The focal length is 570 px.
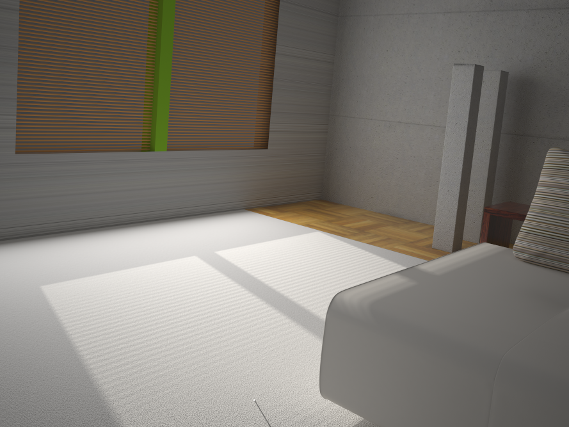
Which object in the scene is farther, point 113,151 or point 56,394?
point 113,151

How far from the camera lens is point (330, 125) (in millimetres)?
7077

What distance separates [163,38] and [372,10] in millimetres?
2715

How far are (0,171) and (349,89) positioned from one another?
4.09 m

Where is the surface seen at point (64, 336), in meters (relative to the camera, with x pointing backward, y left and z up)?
(-2.88, 1.09, -0.61)

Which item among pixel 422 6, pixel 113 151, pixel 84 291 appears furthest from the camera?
pixel 422 6

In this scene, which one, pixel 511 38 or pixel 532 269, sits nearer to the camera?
pixel 532 269

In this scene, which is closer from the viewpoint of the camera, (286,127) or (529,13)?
(529,13)

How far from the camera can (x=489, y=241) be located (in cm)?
347

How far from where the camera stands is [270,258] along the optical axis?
451 centimetres

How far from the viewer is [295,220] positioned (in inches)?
234

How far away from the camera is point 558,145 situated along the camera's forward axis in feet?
17.5

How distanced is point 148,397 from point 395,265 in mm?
2647

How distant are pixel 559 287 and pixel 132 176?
12.1ft

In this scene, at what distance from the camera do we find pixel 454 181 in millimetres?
5052

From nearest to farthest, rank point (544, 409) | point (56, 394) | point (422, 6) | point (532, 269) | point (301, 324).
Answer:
point (544, 409) → point (56, 394) → point (532, 269) → point (301, 324) → point (422, 6)

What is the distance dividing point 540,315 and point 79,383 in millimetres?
1897

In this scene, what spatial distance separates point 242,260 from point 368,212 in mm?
2675

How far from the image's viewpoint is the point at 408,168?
21.1ft

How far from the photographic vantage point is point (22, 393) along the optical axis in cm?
236

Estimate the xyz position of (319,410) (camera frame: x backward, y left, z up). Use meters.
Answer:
(-2.42, -0.14, -0.81)

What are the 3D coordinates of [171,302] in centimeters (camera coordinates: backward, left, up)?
(-344, 68, -53)

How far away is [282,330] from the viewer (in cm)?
318
